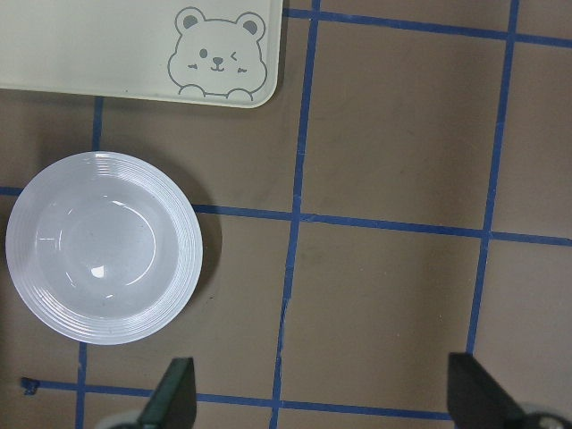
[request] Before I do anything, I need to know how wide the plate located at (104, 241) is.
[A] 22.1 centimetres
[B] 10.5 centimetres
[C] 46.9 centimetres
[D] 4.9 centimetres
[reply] A
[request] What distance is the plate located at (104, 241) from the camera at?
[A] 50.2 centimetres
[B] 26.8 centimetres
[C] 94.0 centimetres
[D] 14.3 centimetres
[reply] A
